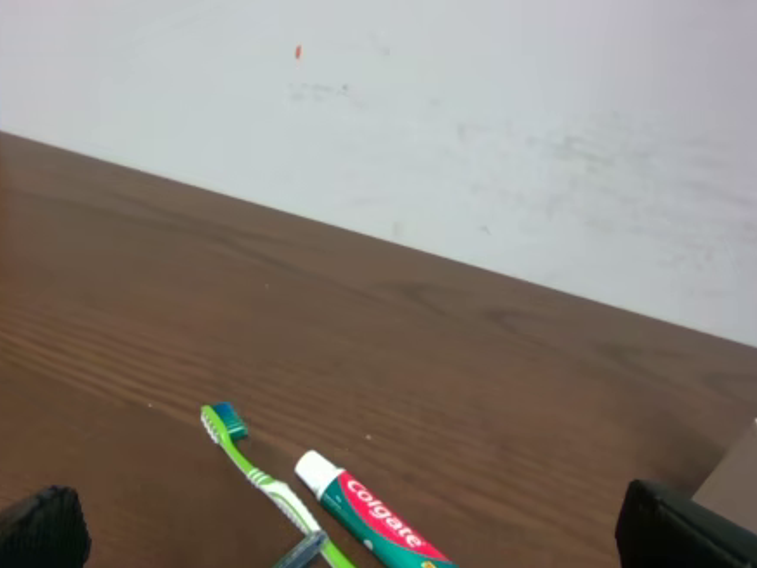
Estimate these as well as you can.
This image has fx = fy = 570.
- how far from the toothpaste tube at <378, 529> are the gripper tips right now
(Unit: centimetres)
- Around 19.5 cm to the toothpaste tube at <378, 529>.
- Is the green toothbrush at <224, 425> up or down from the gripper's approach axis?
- Shift down.
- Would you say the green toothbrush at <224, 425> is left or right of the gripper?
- Left.
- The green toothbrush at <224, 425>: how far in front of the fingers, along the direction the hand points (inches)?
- 7.6 in along the approach axis.
